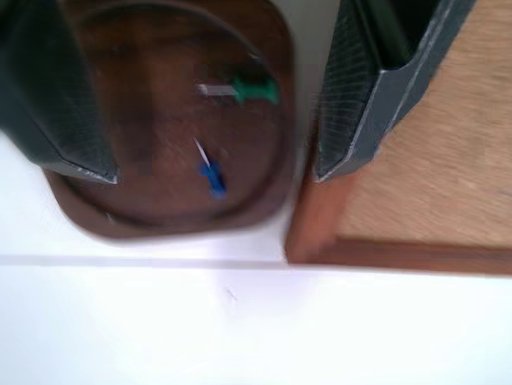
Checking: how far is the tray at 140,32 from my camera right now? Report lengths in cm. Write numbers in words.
Ten centimetres

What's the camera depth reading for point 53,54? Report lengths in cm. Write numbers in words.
Seven centimetres

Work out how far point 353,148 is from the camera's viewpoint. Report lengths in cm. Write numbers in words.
Seven centimetres

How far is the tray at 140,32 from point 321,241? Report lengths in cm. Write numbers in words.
Eleven centimetres

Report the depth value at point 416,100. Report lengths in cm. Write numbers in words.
Six centimetres

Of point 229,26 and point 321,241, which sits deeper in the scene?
Point 321,241

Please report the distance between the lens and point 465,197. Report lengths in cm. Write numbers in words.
Fourteen centimetres

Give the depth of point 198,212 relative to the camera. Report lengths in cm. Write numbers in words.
Fourteen centimetres

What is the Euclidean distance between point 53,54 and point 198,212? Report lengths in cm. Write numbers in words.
Eight centimetres

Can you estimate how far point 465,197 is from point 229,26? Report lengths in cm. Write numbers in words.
Twelve centimetres

